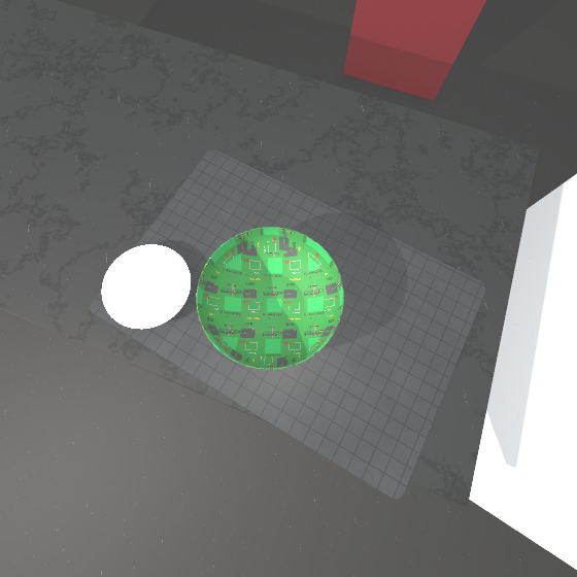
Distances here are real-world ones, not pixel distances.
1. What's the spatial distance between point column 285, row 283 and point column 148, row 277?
roughly 10 in
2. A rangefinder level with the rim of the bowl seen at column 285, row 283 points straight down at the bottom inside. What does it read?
roughly 3 in
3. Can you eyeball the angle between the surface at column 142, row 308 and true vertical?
roughly 89°
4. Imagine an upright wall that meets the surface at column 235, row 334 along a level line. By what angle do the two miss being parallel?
roughly 55°
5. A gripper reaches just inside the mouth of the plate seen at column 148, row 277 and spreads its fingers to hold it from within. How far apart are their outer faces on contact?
roughly 6 in
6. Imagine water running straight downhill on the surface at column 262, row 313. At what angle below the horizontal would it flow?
roughly 0°
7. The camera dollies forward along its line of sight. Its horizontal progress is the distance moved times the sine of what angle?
roughly 16°
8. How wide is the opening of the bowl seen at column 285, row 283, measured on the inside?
roughly 9 in
